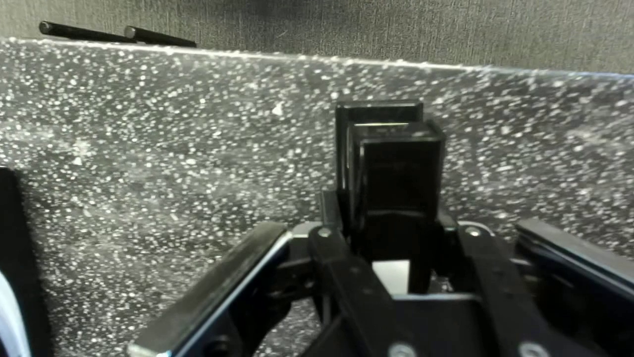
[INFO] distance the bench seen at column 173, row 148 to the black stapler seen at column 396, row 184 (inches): 5.6
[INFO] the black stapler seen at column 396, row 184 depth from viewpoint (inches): 5.0
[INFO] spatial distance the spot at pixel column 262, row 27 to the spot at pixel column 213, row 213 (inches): 35.6
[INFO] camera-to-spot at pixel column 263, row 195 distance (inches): 8.5
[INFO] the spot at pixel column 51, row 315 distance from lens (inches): 9.9
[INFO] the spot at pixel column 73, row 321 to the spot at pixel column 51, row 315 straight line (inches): 0.6
